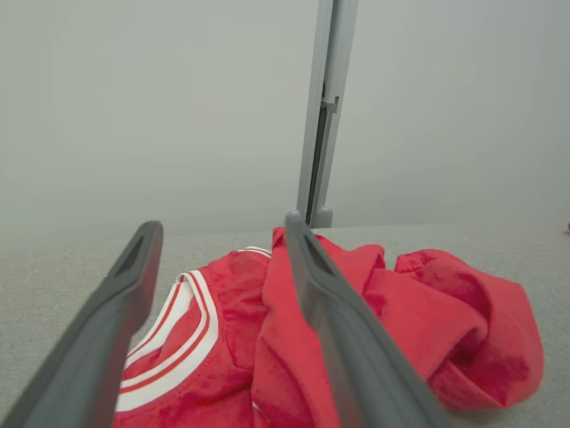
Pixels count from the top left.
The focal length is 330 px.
At what distance from the camera does the garment near (413, 321) appear? Answer in a sentence. The estimated depth of the garment near (413, 321) from the camera is 0.23 metres.
Checking: how far is the surface at (338, 297) from my camera right now? Answer in a sentence. From where the picture was taken, the surface at (338, 297) is about 0.08 metres away.
What's the distance to the surface at (498, 137) from the camera position? Answer in a sentence. The distance between the camera and the surface at (498, 137) comes out to 0.87 metres.
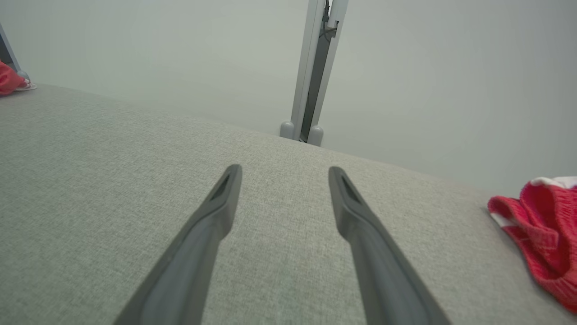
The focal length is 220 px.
At what distance from the camera does the surface at (58, 198) appear? Answer in a sentence. The estimated depth of the surface at (58, 198) from the camera is 0.16 metres.
Checking: how far is the surface at (528, 14) from my camera right now? Answer in a sentence. From where the picture was taken, the surface at (528, 14) is about 0.39 metres away.
What's the distance to the surface at (166, 188) from the camera position? Answer in a sentence. The distance between the camera and the surface at (166, 188) comes out to 0.19 metres.
